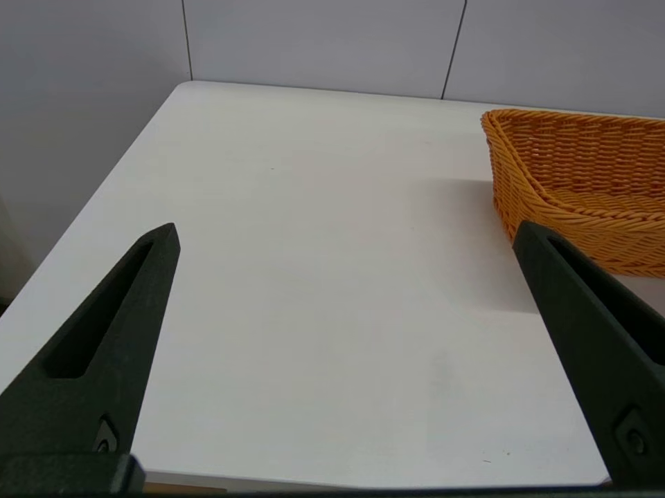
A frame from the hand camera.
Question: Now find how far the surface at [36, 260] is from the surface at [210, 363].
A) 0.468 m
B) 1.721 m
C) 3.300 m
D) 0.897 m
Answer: D)

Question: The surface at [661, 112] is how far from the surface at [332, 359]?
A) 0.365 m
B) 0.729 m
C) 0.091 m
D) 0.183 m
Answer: B)

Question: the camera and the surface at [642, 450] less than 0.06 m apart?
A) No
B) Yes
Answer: A)

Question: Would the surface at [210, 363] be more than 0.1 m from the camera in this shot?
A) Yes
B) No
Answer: A)

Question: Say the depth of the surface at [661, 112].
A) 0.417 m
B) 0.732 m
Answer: B)

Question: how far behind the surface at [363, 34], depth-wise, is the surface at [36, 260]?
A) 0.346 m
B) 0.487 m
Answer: A)

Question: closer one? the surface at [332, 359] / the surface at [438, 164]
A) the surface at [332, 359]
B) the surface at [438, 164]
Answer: A)

